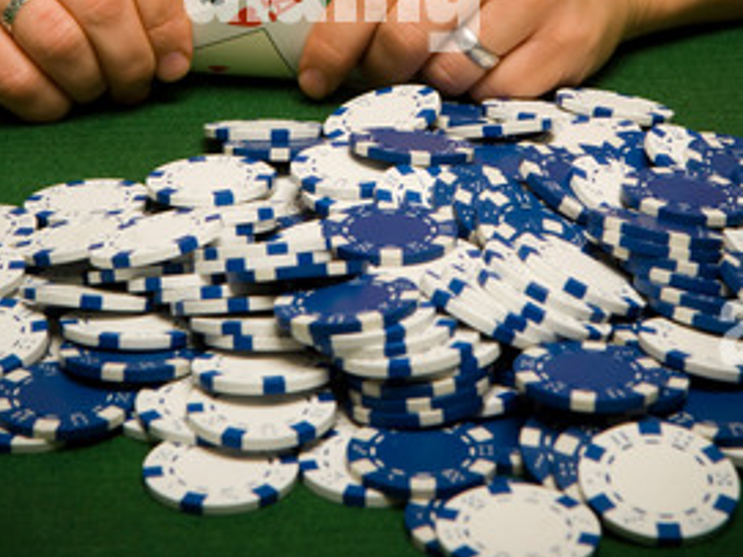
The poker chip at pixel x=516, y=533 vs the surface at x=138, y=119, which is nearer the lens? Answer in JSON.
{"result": "poker chip at pixel x=516, y=533"}
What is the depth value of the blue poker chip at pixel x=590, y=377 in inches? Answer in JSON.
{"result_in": 18.5}
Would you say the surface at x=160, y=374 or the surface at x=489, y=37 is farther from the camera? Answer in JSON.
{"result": "surface at x=489, y=37"}
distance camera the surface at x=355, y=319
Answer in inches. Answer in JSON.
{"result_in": 18.5}
